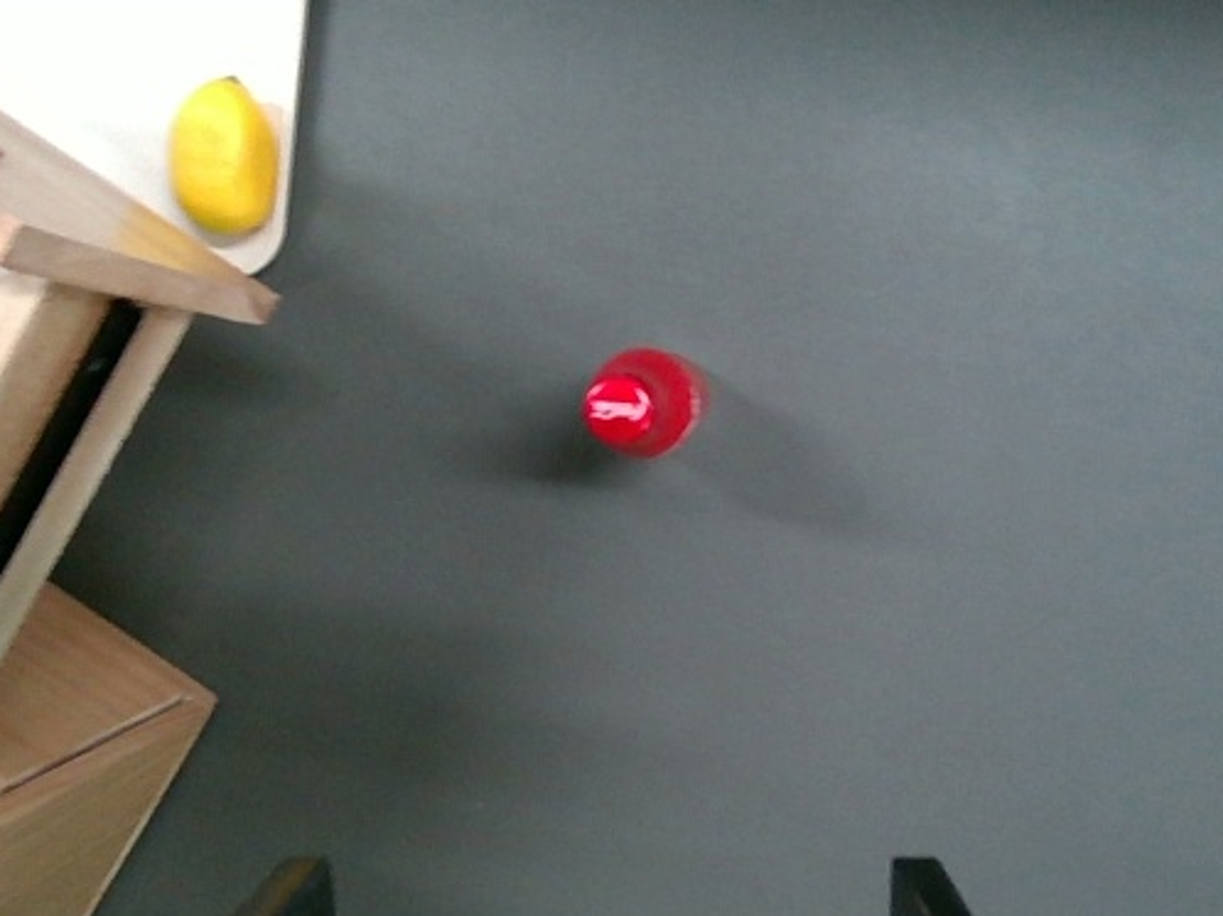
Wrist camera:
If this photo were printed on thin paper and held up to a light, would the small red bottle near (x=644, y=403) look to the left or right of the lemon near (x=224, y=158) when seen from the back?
left
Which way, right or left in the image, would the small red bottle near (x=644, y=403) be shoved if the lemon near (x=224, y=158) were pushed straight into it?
right
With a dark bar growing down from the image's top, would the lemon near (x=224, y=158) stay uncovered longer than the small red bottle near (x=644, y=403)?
no
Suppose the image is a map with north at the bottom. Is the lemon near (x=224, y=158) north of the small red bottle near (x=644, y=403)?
no
